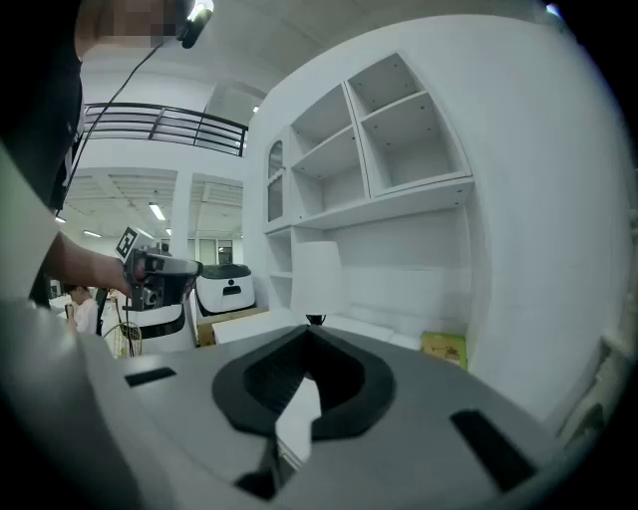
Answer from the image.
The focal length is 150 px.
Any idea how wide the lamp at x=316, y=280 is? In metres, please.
0.125 metres.

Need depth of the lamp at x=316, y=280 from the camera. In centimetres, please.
34.8 centimetres.

